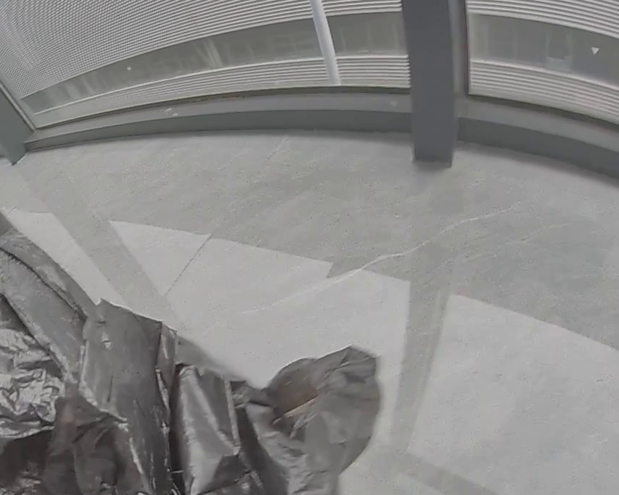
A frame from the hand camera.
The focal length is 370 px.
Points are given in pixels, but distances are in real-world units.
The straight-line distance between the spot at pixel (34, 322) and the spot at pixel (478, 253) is 513 millimetres.
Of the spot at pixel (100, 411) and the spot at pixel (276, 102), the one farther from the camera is the spot at pixel (276, 102).
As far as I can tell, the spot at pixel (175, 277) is 569 millimetres from the camera.
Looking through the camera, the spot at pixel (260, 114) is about 827 millimetres away.
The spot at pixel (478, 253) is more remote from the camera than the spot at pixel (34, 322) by 406 millimetres.
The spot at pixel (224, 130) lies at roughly 889 millimetres from the camera.
